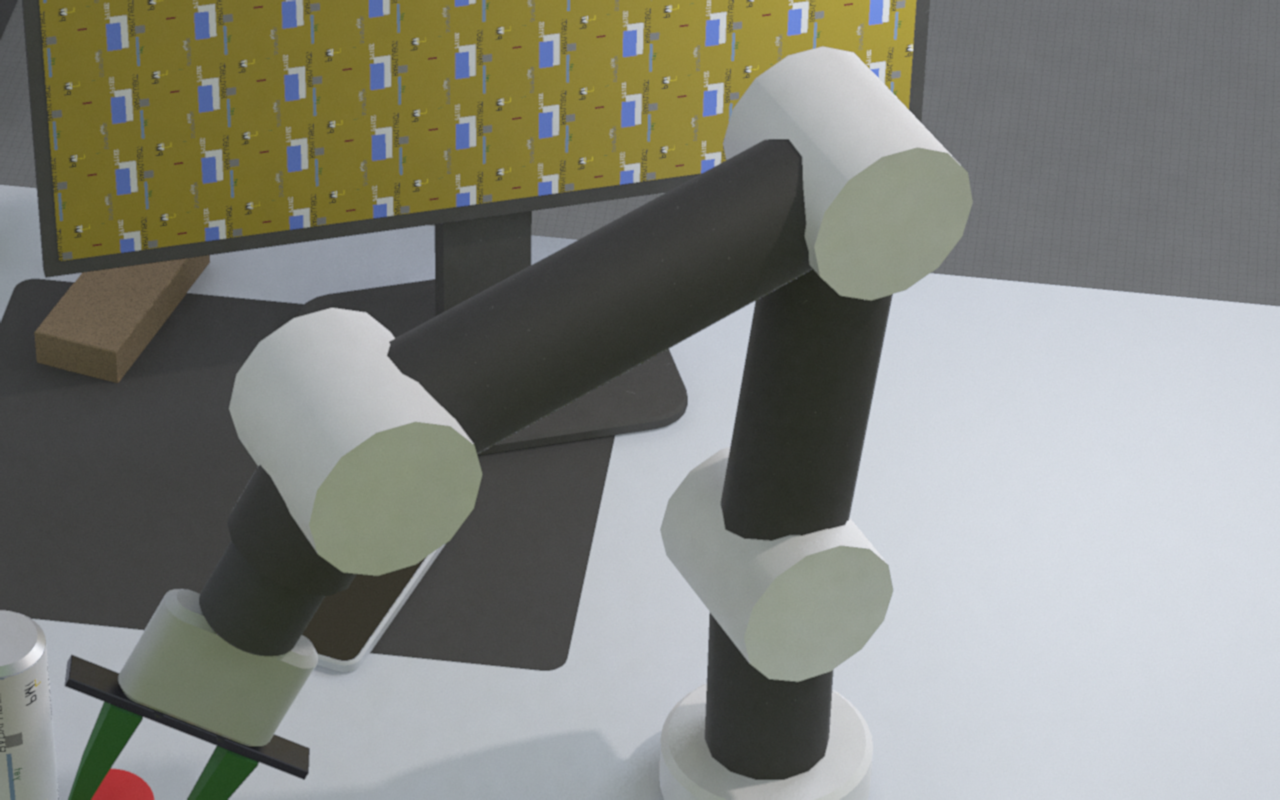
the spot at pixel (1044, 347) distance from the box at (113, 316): 1.9 ft
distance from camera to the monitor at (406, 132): 8.7 ft
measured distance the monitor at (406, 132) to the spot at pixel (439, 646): 1.0 ft
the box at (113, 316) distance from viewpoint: 9.1 ft
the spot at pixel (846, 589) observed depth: 7.7 ft
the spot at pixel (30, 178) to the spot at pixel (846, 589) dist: 6.4 ft
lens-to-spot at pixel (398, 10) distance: 8.5 ft
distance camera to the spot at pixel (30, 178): 13.6 ft
